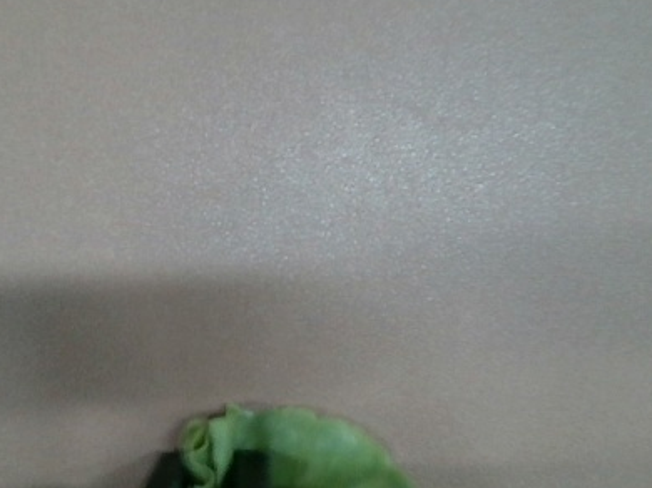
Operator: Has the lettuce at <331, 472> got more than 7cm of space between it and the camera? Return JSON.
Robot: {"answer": true}
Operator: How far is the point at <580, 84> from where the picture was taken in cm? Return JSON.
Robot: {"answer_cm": 16.3}
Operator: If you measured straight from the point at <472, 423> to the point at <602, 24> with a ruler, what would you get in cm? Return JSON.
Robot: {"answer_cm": 10.1}
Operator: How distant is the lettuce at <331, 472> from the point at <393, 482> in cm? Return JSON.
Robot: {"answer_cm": 1.5}
